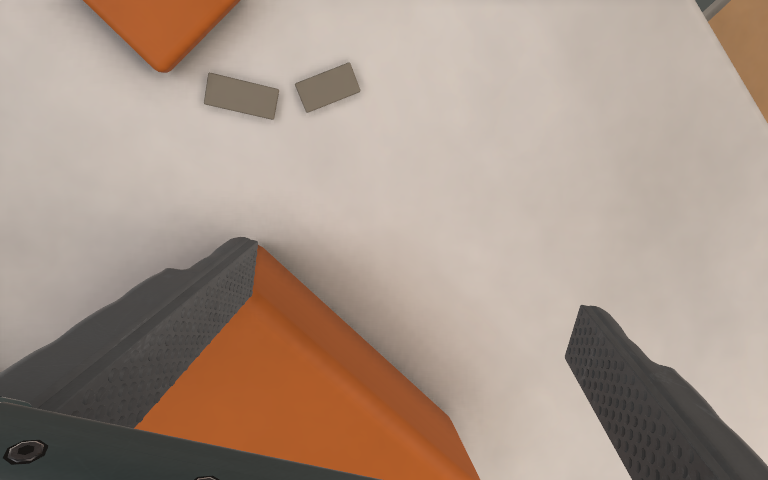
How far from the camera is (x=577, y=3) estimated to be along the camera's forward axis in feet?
1.040

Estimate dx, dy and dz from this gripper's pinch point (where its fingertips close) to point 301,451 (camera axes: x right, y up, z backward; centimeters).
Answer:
(-5.4, -8.5, -5.7)

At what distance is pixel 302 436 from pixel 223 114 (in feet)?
0.606

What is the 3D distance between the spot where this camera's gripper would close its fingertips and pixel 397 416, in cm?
9.9

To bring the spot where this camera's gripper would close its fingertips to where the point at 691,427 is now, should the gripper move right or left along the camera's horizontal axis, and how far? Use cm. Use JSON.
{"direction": "right", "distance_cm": 6.3}

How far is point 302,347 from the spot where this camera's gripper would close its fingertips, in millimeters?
74

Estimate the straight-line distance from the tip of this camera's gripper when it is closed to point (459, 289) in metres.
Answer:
0.154

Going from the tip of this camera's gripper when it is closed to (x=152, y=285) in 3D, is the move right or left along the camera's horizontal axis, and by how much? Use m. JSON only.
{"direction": "left", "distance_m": 0.077}

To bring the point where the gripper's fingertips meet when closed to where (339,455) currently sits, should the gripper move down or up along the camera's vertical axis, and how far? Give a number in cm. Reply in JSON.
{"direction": "down", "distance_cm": 8.9}

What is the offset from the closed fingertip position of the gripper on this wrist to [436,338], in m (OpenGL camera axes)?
(0.025, -0.045, -0.155)

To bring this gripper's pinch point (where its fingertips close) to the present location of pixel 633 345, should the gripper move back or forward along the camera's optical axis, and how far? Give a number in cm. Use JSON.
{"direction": "back", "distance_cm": 3.8}

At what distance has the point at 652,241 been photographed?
371 millimetres

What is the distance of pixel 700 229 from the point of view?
375 millimetres

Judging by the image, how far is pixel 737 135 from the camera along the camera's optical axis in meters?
0.360

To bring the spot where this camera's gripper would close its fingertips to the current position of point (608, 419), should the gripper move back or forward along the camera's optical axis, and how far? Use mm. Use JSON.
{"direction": "back", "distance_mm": 46}

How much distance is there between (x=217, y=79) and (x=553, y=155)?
0.215 m

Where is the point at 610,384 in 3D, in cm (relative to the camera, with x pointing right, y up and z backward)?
(7.2, -4.6, -16.4)

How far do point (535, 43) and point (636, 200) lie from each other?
13.2 cm

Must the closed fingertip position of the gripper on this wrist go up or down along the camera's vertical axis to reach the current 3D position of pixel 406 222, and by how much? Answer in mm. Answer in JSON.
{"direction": "up", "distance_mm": 35}

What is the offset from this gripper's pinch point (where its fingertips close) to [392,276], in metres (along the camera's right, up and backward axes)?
(-0.006, -0.001, -0.137)
